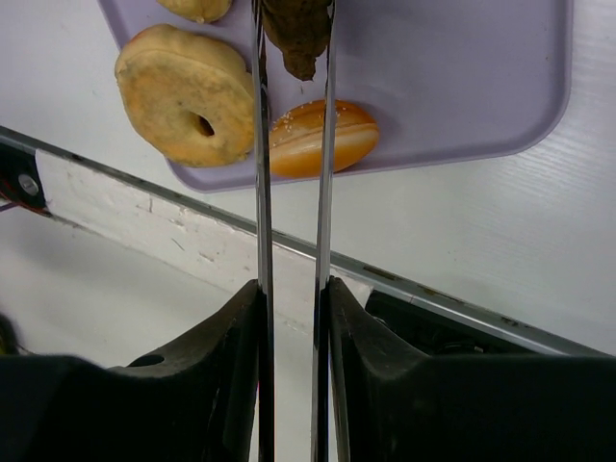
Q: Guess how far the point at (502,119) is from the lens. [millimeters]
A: 234 mm
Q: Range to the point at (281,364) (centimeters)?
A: 45.4 cm
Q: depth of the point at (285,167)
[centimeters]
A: 25.1 cm
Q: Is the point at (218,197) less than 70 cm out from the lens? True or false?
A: true
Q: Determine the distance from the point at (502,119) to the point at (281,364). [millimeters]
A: 351 mm
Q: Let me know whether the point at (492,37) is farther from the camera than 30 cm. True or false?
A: false
